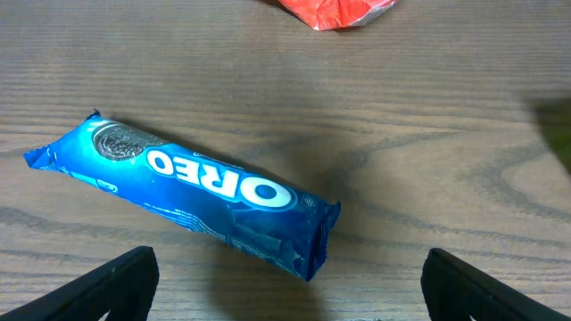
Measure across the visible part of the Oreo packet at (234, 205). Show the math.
Physical size ~ 16.9 cm
Edge pixels: (64, 136), (326, 243)
Size in pixels = sqrt((326 - 64)**2 + (243 - 136)**2) = 283 px
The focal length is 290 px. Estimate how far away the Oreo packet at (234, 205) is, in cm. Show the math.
Distance = focal length * physical size / size in pixels = 290 * 16.9 / 283 = 17.3 cm
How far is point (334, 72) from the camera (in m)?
0.235
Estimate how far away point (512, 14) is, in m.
0.253
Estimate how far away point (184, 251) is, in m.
0.190
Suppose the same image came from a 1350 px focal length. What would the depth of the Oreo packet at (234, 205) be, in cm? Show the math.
Distance = focal length * physical size / size in pixels = 1350 * 16.9 / 283 = 80.6 cm
